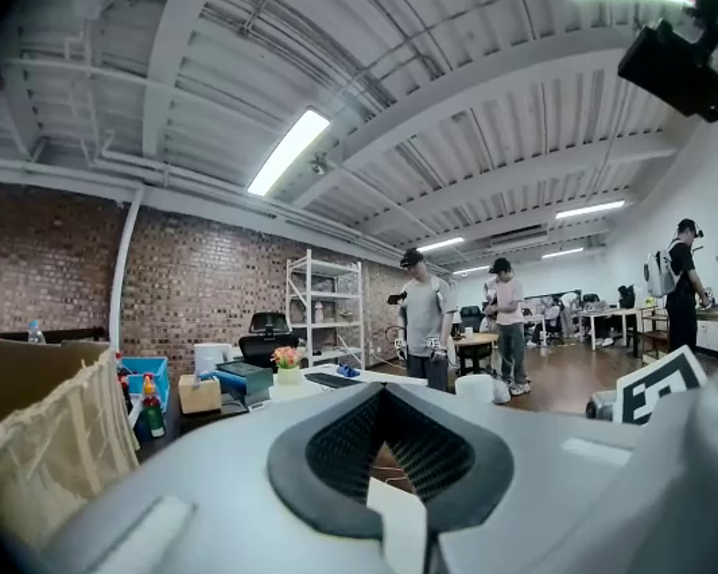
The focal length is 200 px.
- Range to pixel x=415, y=201? Measure in feet.
- Approx. 10.3 feet.
- Between pixel x=328, y=384 and pixel x=566, y=243, how far is it? Measure in feet.
- Approx. 20.3 feet.
- If you measured straight from pixel x=480, y=132 to pixel x=542, y=136 with a ruler, what would you get? Measure in feet.
- Approx. 2.7 feet.
- How far are pixel x=404, y=121 and pixel x=272, y=200 from each other? Measure in feet.
- Approx. 6.0 feet.
- what depth is pixel x=542, y=136 at
Measure in feet.
- Approx. 4.9 feet.
- Is pixel x=480, y=132 or is pixel x=328, y=384 the farther one from the camera?
- Pixel x=480, y=132.
- Please tell me the depth of pixel x=272, y=200 as seen from the camera. Measure in feet.
- Approx. 7.9 feet.
- Can you tell how far pixel x=566, y=243 is from the camera? Measure in feet.
- Approx. 11.7 feet.
